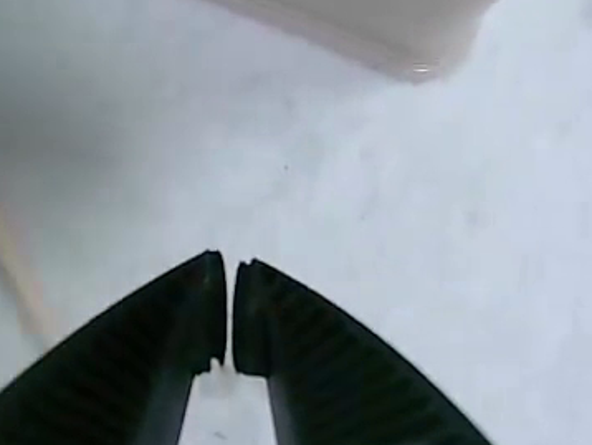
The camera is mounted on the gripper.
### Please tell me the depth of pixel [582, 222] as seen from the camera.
0.217 m or so.

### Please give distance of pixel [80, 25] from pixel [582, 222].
It's about 0.154 m.

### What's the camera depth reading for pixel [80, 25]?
I'd say 0.208 m.

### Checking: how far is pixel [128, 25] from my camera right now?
0.210 m from the camera.

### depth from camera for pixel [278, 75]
About 0.213 m.

